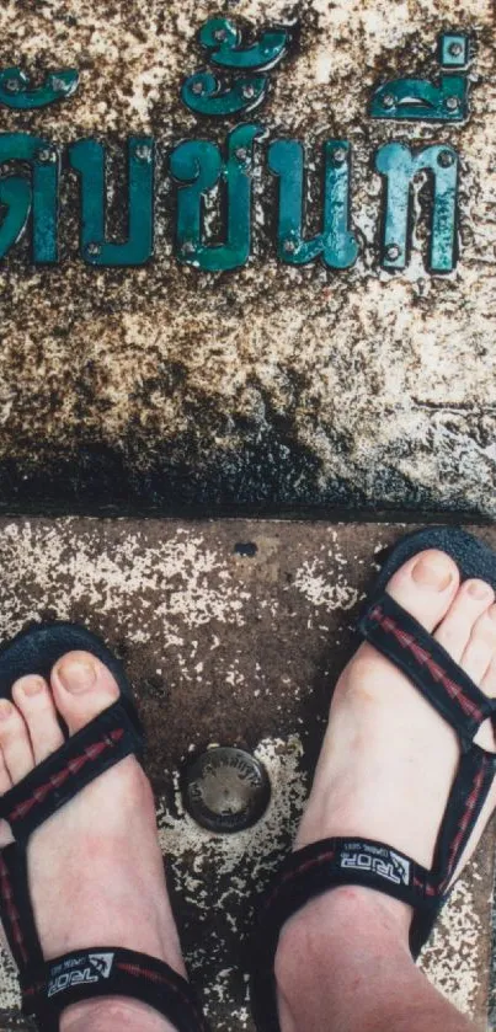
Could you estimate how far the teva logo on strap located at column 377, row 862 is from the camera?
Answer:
about 32.9 inches
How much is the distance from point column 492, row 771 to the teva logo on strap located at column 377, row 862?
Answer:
about 3.9 inches
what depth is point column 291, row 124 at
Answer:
about 34.9 inches
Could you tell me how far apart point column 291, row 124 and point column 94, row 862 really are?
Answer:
about 18.3 inches
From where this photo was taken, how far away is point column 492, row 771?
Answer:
about 34.7 inches
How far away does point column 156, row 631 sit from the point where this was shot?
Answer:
about 34.0 inches
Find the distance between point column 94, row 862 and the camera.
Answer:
about 34.2 inches
